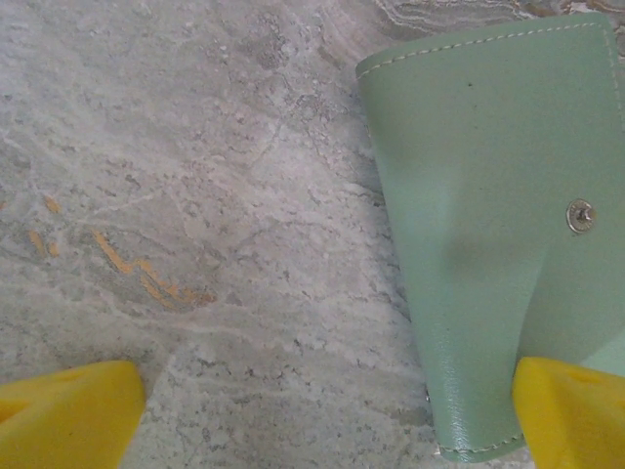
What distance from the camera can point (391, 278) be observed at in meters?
0.108

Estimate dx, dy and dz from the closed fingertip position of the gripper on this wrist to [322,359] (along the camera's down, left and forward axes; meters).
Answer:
(-0.002, 0.000, 0.010)

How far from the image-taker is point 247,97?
0.342 feet

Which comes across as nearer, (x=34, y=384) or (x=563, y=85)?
(x=34, y=384)

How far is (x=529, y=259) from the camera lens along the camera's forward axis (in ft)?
0.310

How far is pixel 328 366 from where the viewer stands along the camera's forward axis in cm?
10.3

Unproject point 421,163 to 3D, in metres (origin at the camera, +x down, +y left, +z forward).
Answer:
(-0.018, -0.026, 0.094)

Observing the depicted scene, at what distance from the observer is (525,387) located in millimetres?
88

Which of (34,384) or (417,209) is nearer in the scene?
(34,384)

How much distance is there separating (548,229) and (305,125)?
0.069 meters

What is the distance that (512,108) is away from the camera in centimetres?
9.5

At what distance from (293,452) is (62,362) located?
61 millimetres

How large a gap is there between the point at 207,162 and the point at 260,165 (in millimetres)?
14

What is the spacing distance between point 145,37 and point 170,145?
1.17 inches

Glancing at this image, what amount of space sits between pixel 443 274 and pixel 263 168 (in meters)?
0.054

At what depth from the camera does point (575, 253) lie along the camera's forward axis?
0.096m

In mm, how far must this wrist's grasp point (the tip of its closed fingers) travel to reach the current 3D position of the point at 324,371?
10

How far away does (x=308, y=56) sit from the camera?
4.27 inches

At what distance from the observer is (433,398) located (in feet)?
0.321

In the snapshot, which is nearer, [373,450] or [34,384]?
[34,384]

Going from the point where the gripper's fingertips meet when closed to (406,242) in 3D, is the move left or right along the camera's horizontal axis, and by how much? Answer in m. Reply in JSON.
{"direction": "right", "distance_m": 0.022}

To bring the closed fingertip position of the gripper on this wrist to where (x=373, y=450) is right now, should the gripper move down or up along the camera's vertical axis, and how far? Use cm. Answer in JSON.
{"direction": "down", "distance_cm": 2.4}

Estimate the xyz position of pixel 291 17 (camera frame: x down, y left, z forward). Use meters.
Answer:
(-0.062, 0.007, 0.109)

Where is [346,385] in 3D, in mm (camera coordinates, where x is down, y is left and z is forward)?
(41, -8, 103)
